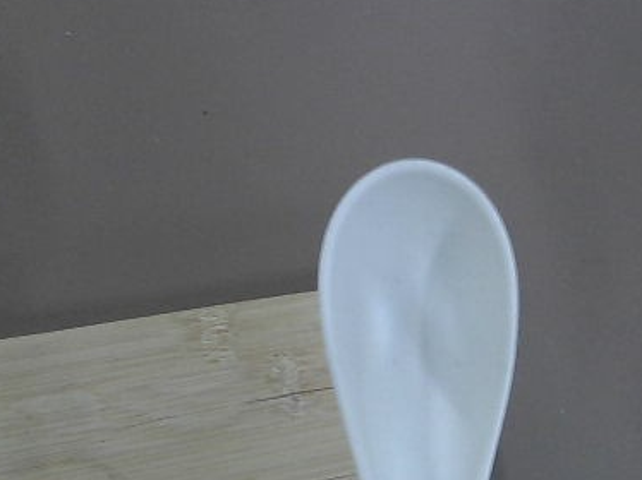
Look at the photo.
is there a spoon here
Answer in JSON.
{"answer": true}
Distance, point (71,345) to point (66,249)? Use metres. Answer in JSON.
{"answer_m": 0.037}
Check: point (466,290) nearer than 0.4 m to camera? Answer in JSON.
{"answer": true}
